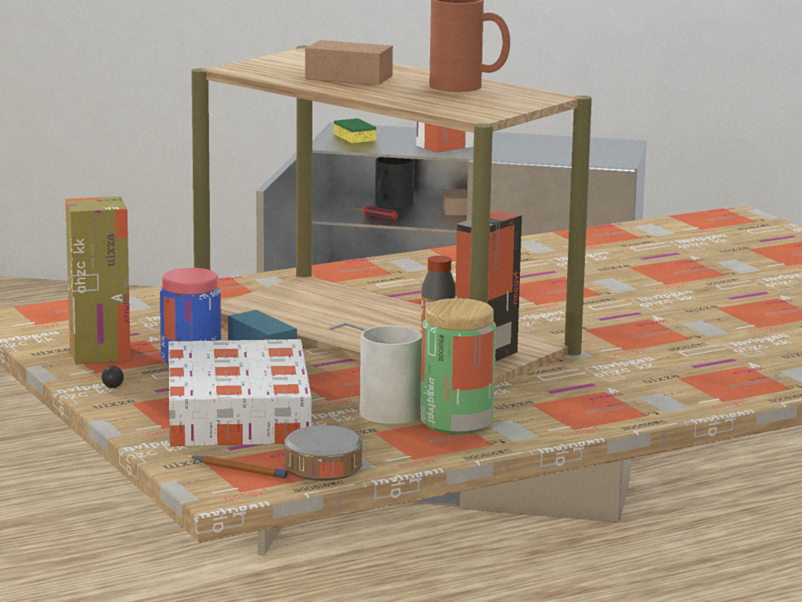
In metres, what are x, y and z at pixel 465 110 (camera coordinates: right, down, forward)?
(0.077, -0.226, 2.729)

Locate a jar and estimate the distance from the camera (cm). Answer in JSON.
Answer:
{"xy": [189, 307], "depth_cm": 280.0}

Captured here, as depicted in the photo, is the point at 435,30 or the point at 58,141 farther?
the point at 58,141

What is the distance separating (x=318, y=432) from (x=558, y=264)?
83.9 centimetres

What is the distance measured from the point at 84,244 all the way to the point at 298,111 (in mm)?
434

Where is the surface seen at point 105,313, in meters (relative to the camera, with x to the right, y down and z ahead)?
(-0.364, 0.016, 2.828)

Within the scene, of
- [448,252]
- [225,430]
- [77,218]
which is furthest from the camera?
[448,252]

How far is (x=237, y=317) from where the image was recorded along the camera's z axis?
9.455ft

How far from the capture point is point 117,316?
2.833 meters

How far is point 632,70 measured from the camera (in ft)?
18.598

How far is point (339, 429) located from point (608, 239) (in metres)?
0.976

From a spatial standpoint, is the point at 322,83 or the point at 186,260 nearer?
the point at 322,83

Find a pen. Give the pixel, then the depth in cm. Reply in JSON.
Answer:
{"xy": [241, 466], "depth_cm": 250.7}

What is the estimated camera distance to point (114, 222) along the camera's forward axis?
279.6cm

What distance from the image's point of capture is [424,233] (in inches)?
187.10

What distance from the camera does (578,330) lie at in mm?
2891

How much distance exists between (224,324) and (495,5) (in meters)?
2.829

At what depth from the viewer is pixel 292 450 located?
97.99 inches

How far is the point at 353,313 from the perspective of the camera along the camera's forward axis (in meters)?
3.015
